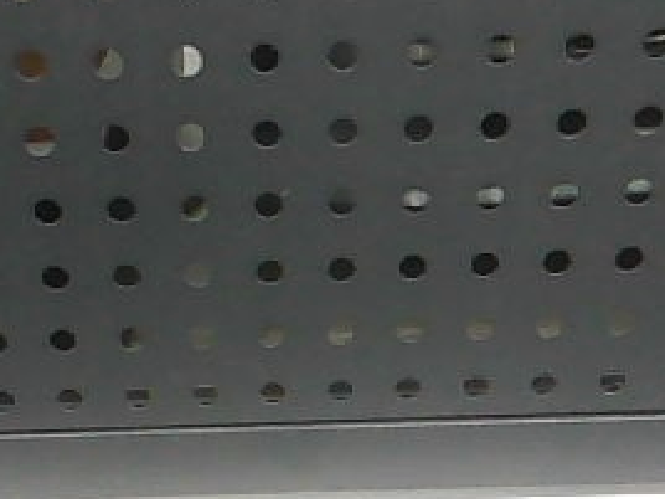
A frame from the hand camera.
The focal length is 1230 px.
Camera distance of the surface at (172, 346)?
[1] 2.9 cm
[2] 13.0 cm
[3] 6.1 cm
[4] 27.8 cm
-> 4
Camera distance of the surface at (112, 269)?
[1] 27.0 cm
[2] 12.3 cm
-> 1
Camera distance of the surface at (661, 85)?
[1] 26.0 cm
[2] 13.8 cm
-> 1
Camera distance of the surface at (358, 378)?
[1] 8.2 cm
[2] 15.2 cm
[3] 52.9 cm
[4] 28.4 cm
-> 4
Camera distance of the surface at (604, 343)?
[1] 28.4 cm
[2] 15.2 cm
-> 1
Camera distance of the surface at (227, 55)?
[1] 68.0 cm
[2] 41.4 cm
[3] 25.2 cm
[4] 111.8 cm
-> 3
